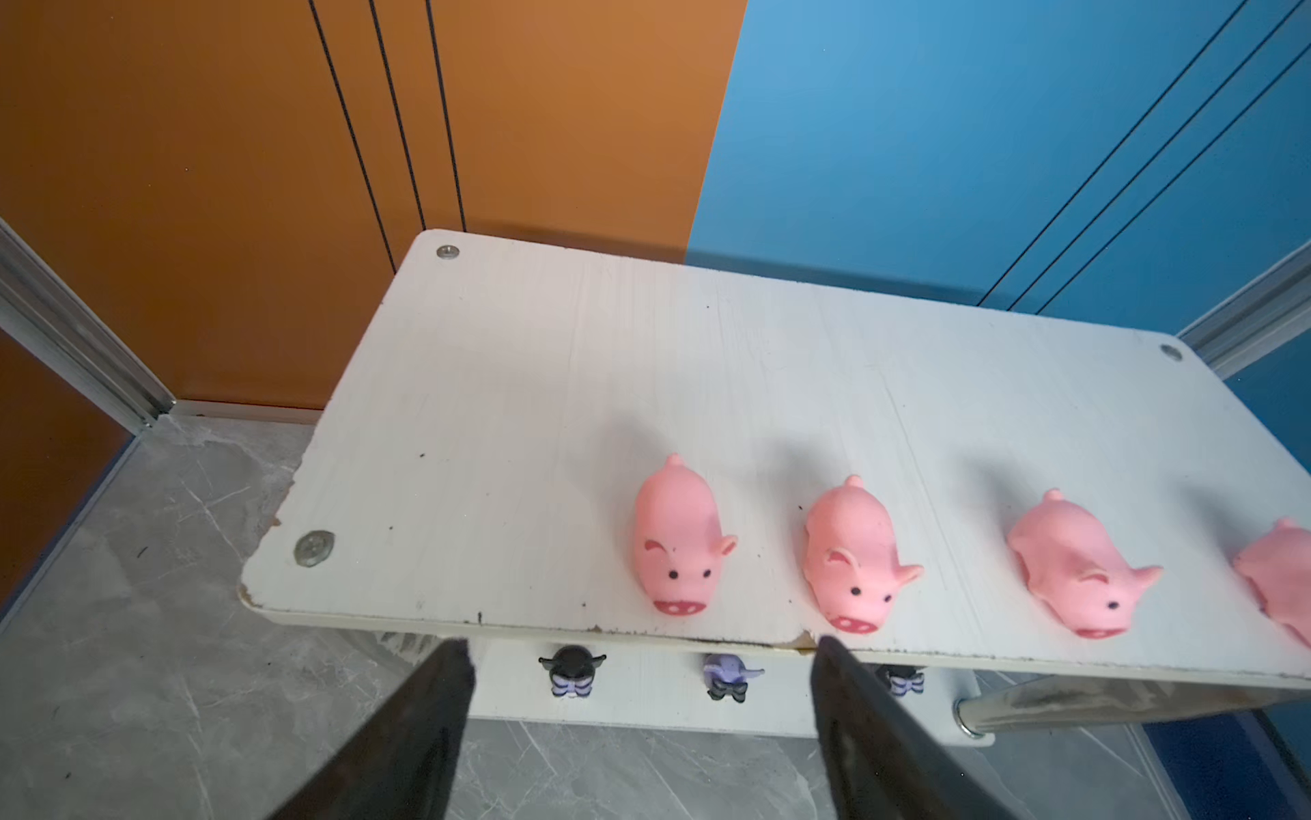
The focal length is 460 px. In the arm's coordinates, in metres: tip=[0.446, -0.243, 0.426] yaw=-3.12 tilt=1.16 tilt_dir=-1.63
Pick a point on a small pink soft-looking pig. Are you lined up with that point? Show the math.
Small pink soft-looking pig: at (1081, 576)
Going straight down, the gripper lands at: (551, 771)
Gap right in the picture ≈ 0.172 m
Gap up in the picture ≈ 0.038 m
Picture right, in the arm's axes = (cos(yaw), sin(yaw)) = (cos(-3.12), sin(-3.12)) = (-1.000, -0.022)
Picture up, in the arm's axes = (-sin(yaw), cos(yaw)) = (0.022, -1.000)
Move = gap right * picture right + gap up * picture up = 0.172 * (-1.000, -0.022) + 0.038 * (0.022, -1.000) = (-0.171, -0.042) m
Target = tip + move = (0.446, -0.243) + (-0.171, -0.042) = (0.275, -0.285) m
Distance to move = sqrt((-0.171)^2 + (-0.042)^2) = 0.176 m
Lined up (within 0.02 m)? 0.176 >= 0.02, so no
